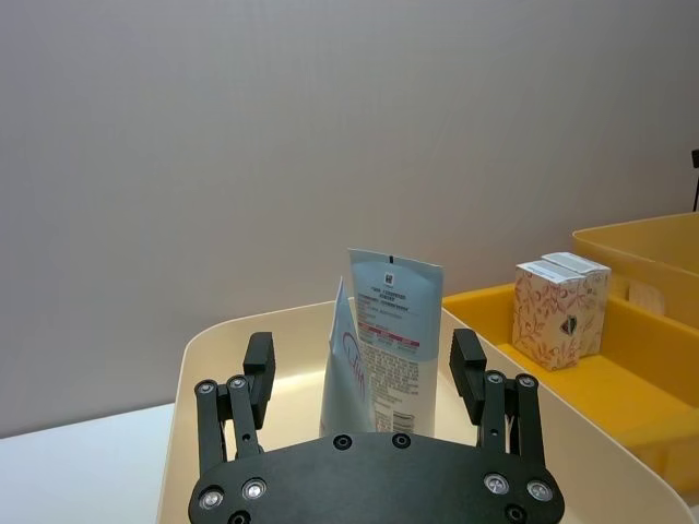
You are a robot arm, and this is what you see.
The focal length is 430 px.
Order the surface at (451,416) and the surface at (341,464) by distance to the camera: which is closest? The surface at (341,464) is in front.
Order the surface at (181,345) and the surface at (217,38) by distance to the camera: which is closest? The surface at (217,38) is in front.
Order the surface at (409,486) and the surface at (91,364) by distance to the camera: which is closest? The surface at (409,486) is in front.
Where along the depth axis is the surface at (52,190), counting from the camera? The depth is 14.3 inches.
Tell me the distance between the surface at (91,364) and the surface at (52,190). Looks like 6.6 inches.
Roughly how far is the surface at (217,38) from the surface at (181,345) in the actual scene? I get 11.4 inches.
Estimate, in the real 3D scene, the distance from the surface at (451,416) to the surface at (341,464). Close to 11.6 inches.
